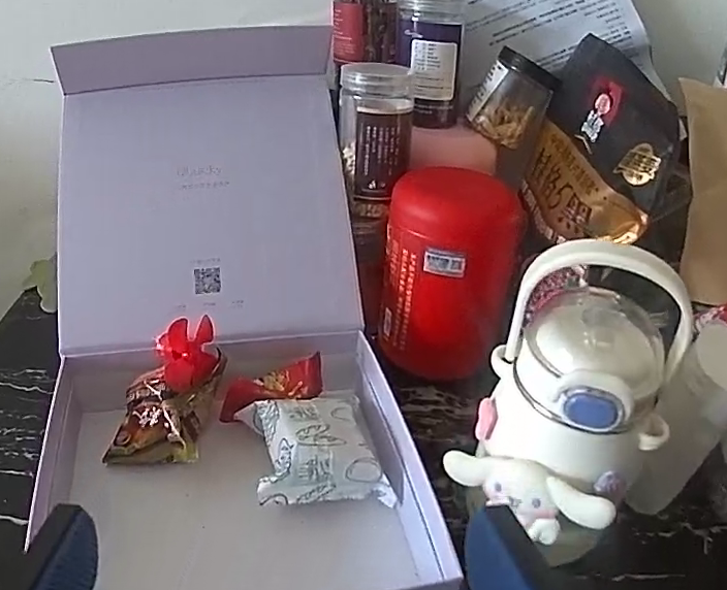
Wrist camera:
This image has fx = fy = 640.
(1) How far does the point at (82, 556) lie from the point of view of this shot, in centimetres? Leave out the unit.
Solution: 9.8
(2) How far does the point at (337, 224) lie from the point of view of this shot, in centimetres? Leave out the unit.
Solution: 48.7
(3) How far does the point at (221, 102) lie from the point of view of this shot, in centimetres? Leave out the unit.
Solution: 49.8
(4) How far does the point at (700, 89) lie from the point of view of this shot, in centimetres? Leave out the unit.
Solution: 44.3
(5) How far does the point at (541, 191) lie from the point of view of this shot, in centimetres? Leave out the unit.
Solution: 50.8
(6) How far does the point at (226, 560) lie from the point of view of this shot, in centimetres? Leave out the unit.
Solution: 34.9
